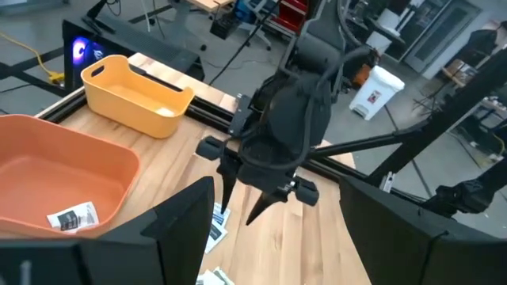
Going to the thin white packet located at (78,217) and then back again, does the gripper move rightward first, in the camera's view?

no

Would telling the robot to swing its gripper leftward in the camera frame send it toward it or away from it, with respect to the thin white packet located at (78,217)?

toward it

